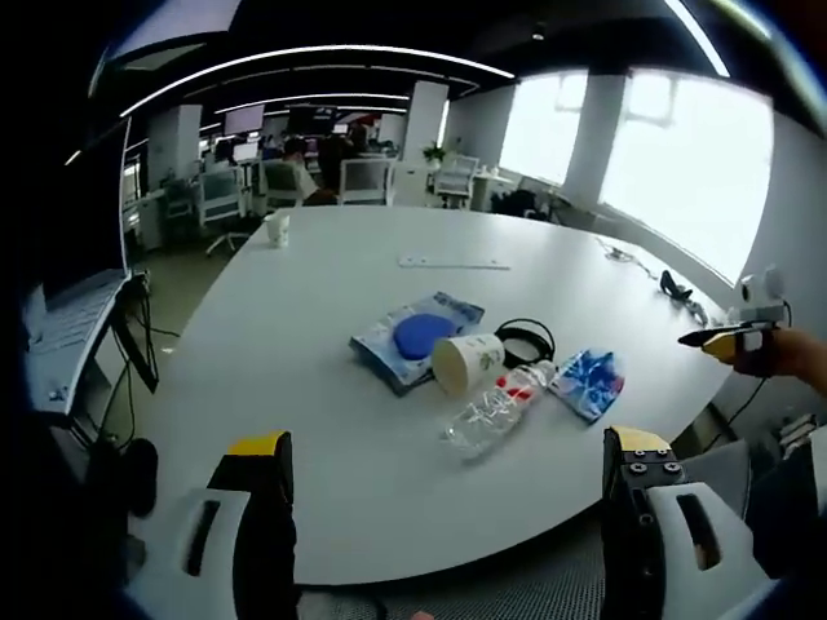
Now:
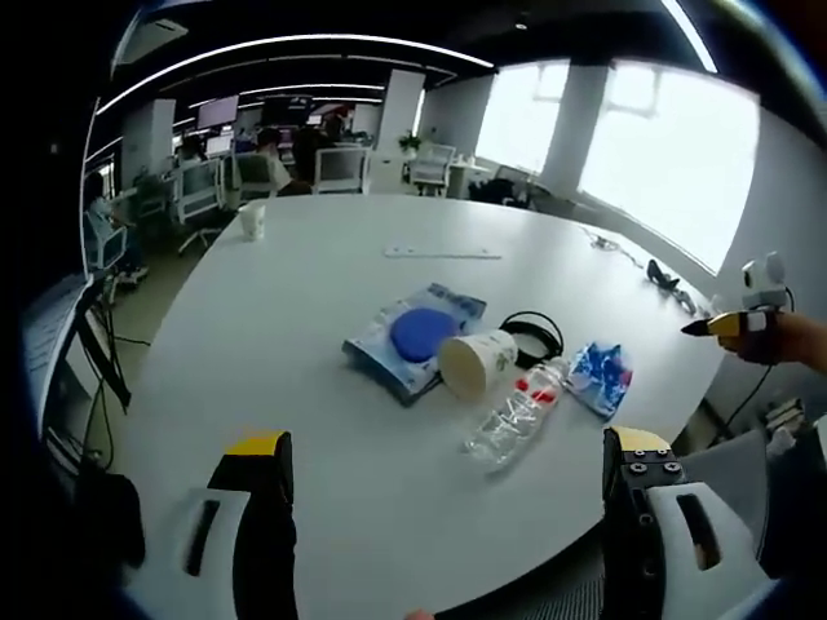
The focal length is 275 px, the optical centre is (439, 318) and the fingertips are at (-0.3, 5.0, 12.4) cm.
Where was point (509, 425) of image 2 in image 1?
[485, 417]
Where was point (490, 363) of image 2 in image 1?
[473, 362]
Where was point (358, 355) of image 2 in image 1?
[363, 351]
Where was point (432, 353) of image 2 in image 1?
[428, 352]
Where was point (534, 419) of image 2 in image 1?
[507, 413]
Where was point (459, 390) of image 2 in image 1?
[447, 386]
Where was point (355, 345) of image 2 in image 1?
[360, 342]
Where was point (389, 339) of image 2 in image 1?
[392, 339]
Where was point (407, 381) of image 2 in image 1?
[402, 375]
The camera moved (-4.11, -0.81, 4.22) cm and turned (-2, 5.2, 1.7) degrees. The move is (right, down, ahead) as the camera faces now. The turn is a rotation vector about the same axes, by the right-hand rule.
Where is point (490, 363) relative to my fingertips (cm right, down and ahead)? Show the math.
Match in image 1: (473, 362)
Lens distortion: small
With the camera's turn undone = (473, 362) rotated by (2, -5.2, -1.7) degrees = (449, 351)
Parallax in x = 449 - 490 = -41 px
Pixels from centre = 449 - 439 = 10 px
Depth = (focal length * move right - pixels from centre * move ahead) / parallax = (275 * (-4.11) - 10 * 4.22) / (-41) = (-1130.25 - 42.2) / (-41) = -1172.45 / (-41) = 28.6 cm
Right of the camera ≈ 5.4 cm
Down from the camera ≈ 4.8 cm
From the fingertips = (right, down, depth) - fingertips = (5.4, 4.8, 28.6) - (-0.3, 5.0, 12.4) = (5.7, -0.2, 16.2) cm
If I closed now, would that point be between the fingertips? no
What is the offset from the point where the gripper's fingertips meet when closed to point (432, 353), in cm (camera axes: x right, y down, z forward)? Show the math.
Match in image 1: (428, 352)
Lens distortion: small
With the camera's turn undone = (428, 352) rotated by (2, -5.2, -1.7) degrees = (404, 343)
Parallax in x = 404 - 432 = -28 px
Pixels from centre = 404 - 439 = -35 px
Depth = (focal length * move right - pixels from centre * move ahead) / parallax = (275 * (-4.11) - (-35) * 4.22) / (-28) = (-1130.25 - (-147.7)) / (-28) = -982.55 / (-28) = 35.1 cm
Right of the camera = (x - centre x) * depth / focal length = (432 - 439) * 35.1 / 275 = -0.9 cm
Down from the camera = (y - centre y) * depth / focal length = (353 - 318) * 35.1 / 275 = 4.5 cm
From the fingertips = (right, down, depth) - fingertips = (-0.9, 4.5, 35.1) - (-0.3, 5.0, 12.4) = (-0.6, -0.5, 22.7) cm
If I closed now, would that point be between the fingertips? no
